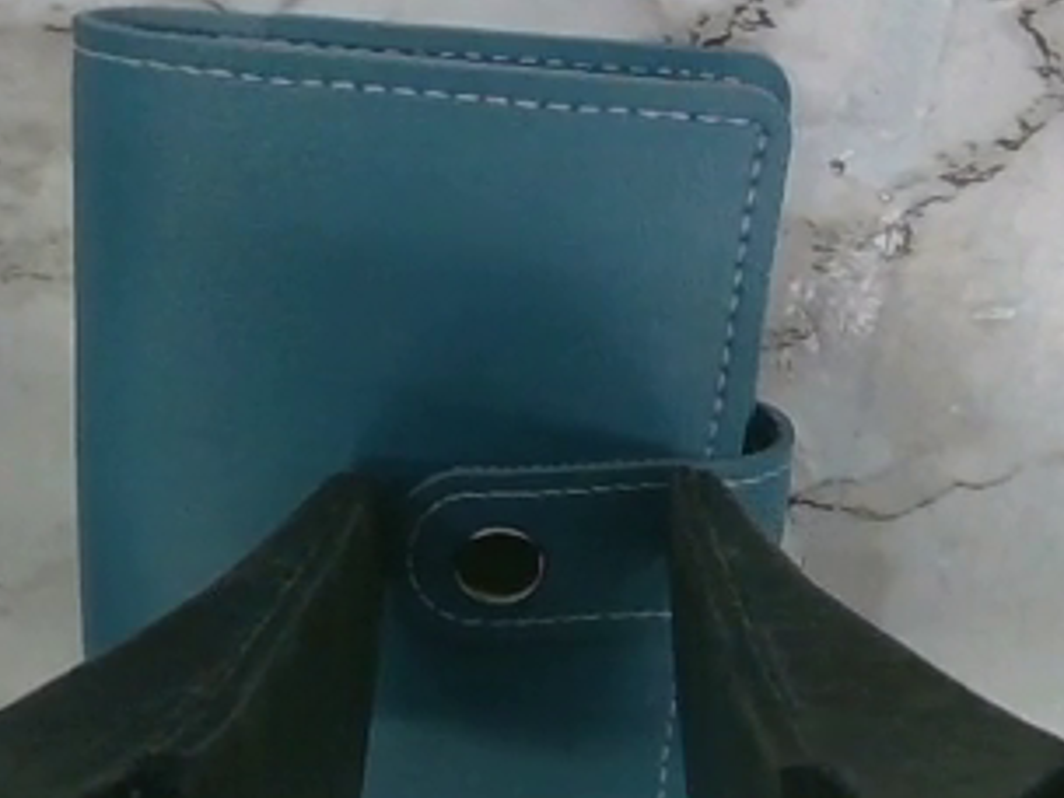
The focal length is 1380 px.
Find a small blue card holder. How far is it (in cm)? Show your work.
Position in the image: (446, 264)
Opposite edges: (78, 468), (789, 468)
Apparent size = 789 - 78 = 711 px
Physical size ≈ 7.8 cm
Depth = focal length × physical size / apparent size = 1380 × 7.8 / 711 = 15.1 cm
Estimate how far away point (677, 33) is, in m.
0.155
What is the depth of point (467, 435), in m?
0.147
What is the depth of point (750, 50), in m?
0.156
